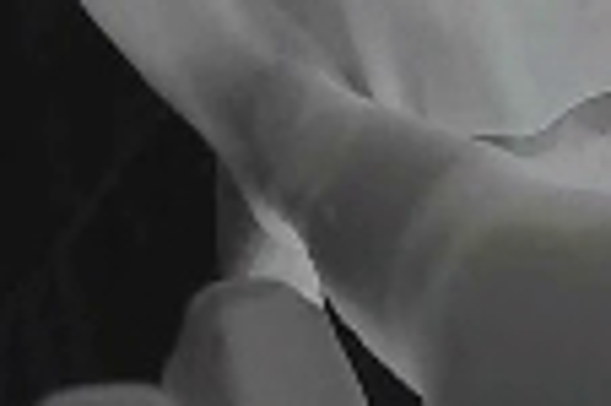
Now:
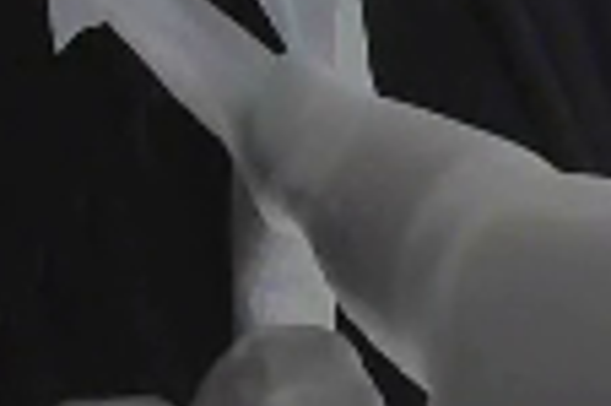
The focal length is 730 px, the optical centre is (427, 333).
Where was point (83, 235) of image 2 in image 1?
[4, 372]
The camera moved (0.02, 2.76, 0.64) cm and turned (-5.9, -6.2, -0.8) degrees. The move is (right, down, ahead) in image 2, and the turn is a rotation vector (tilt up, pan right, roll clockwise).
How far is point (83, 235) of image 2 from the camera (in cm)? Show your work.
Same point in image 1: (4, 372)
Lens distortion: too large to triangulate
Depth ≈ 53.3 cm
